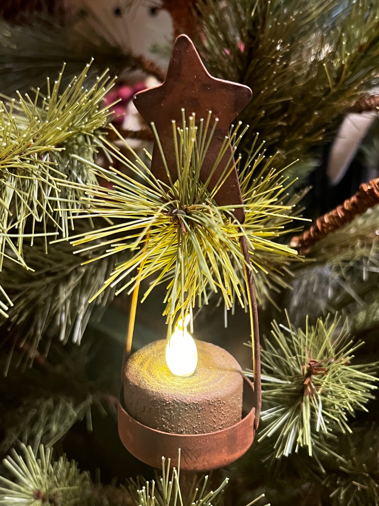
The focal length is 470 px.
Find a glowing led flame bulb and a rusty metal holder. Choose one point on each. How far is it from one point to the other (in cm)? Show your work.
Glowing led flame bulb: pixel (181, 350), depth ~ 15.3 cm
Rusty metal holder: pixel (190, 443), depth ~ 14.3 cm
Gap across the image ~ 2.6 cm
Depth gap = 15.3 - 14.3 = 1.0 cm
Total distance = sqrt(gap across the image**2 + depth gap**2) = sqrt(2.6**2 + 1.0**2) = 2.8 cm
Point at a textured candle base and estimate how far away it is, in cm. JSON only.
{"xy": [183, 394], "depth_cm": 14.5}
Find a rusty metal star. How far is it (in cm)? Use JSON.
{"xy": [198, 102], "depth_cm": 12.7}
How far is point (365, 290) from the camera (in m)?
0.21
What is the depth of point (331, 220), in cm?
18.1
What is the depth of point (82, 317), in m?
0.19
